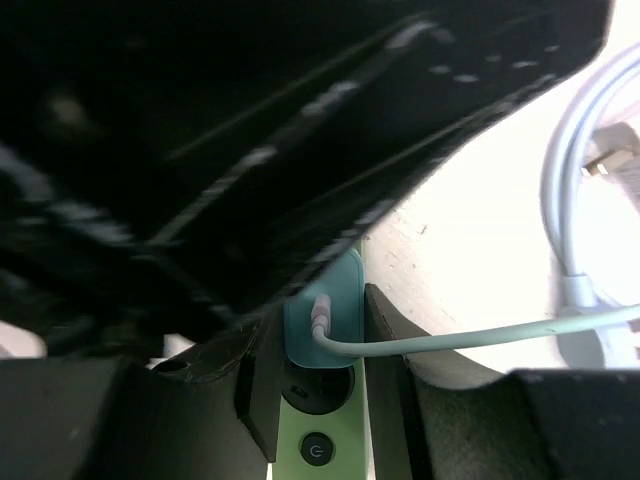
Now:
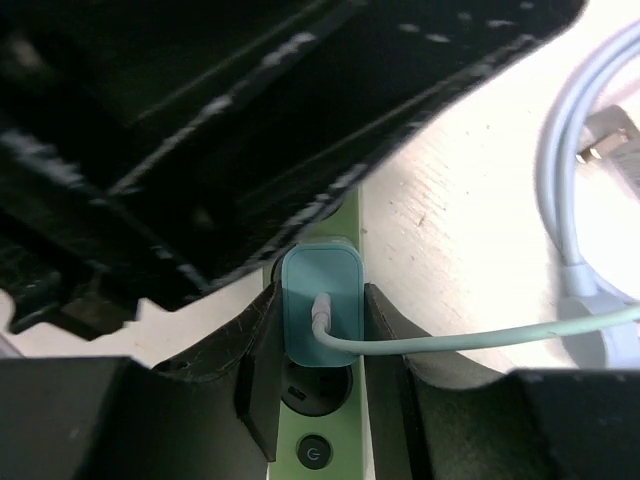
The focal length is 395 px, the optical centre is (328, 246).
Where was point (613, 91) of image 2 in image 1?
[620, 109]
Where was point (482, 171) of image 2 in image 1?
[487, 180]
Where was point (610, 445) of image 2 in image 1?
on the gripper
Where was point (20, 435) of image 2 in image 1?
on the gripper
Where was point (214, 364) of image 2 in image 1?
on the gripper
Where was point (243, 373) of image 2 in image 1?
on the gripper
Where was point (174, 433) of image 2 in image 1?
on the gripper
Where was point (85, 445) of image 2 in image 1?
on the gripper
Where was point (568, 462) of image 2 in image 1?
on the gripper
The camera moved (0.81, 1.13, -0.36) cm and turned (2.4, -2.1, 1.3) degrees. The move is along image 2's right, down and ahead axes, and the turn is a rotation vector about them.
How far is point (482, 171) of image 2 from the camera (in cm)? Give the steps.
Same point in image 1: (487, 180)
Lens distortion: small
With the camera's turn undone = (487, 180) rotated by (-2.4, 2.1, -1.3) degrees = (502, 192)
Disparity in y = 192 − 171 = 21 px
Pixels from centre = 192 − 246 = -54 px
Depth = (focal length × move down − pixels from centre × move ahead) ÷ disparity = (395 × 1.13 − (-54) × (-0.36)) ÷ 21 = (446.35 − 19.44) ÷ 21 = 426.91 ÷ 21 = 20.3 cm
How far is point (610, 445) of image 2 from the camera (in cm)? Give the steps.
Same point in image 1: it moves with the camera, so can't triangulate
Estimated depth ≈ 3.0 cm
